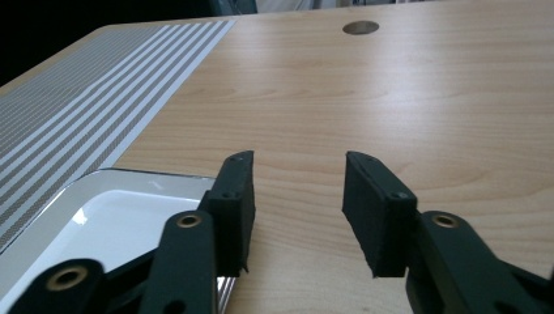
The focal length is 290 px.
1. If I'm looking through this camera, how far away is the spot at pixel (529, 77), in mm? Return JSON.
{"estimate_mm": 261}
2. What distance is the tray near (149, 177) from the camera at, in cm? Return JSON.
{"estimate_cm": 20.9}
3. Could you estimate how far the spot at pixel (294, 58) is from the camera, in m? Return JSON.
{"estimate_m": 0.364}
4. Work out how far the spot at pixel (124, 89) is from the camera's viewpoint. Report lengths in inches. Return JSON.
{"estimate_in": 14.9}
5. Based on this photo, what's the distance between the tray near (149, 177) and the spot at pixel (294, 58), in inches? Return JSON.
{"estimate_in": 9.5}
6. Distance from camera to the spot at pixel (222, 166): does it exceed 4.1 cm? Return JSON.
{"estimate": true}
